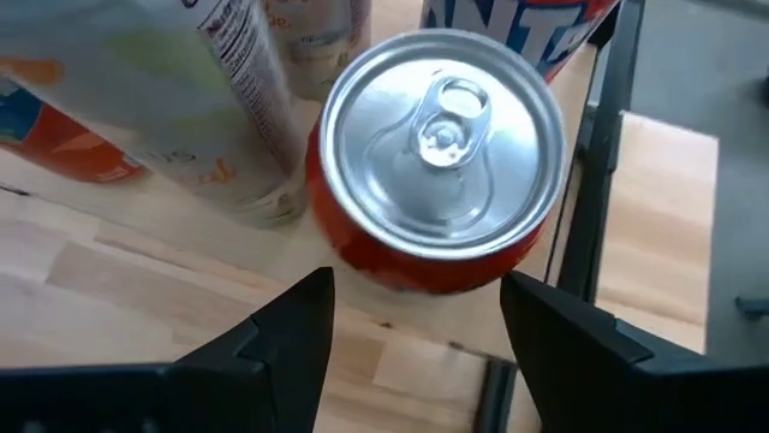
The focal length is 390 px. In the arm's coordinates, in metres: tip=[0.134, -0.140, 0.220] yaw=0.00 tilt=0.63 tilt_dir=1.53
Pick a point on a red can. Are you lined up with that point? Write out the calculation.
Red can: at (435, 156)
Spot straight below the gripper: (429, 283)
Gap right in the image ≈ -0.002 m
Gap up in the image ≈ 0.025 m
Image right, in the arm's axes = (cos(yaw), sin(yaw)) = (cos(0.00), sin(0.00)) = (1.000, 0.000)
Image up, in the arm's axes = (-sin(yaw), cos(yaw)) = (0.000, 1.000)
Move = gap right × image right + gap up × image up = -0.002 × (1.000, 0.000) + 0.025 × (0.000, 1.000) = (-0.002, 0.025) m
Target = tip + move = (0.134, -0.140) + (-0.002, 0.025) = (0.132, -0.115) m
Distance to move = √((-0.002)² + 0.025²) = 0.025 m
Lined up (within 0.02 m)? 0.025 ≥ 0.02, so no
